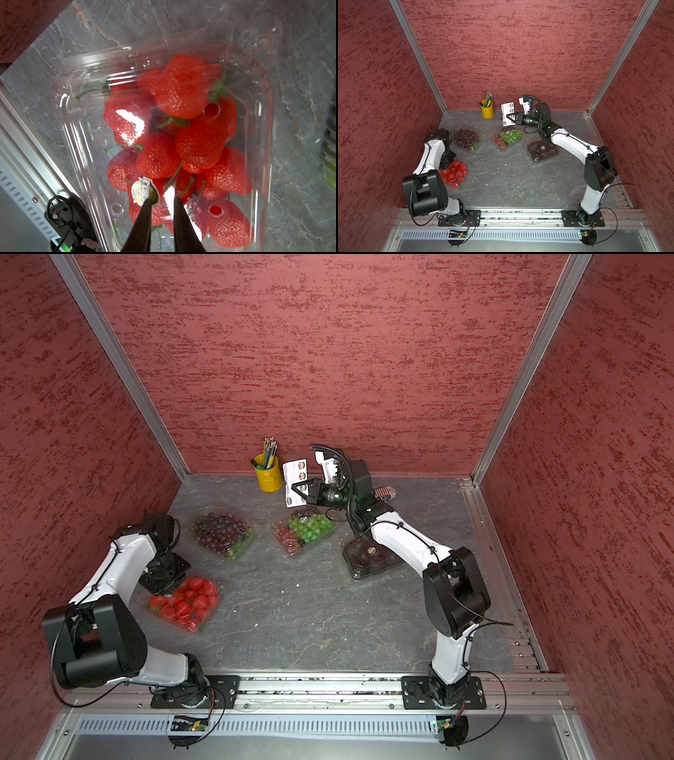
What 3D move, in the hand's own frame, puts the fingertips on the strawberry box near column 180, row 130? Answer in inches. Answer: To bring the fingertips to the strawberry box near column 180, row 130, the gripper must move 0.6 in right, 1.3 in up and 1.4 in forward.
How far should the hand move laterally to line up with the round label near column 143, row 191? Answer in inches. Answer: The side-to-side move that centers the gripper on the round label near column 143, row 191 is 0.5 in left.
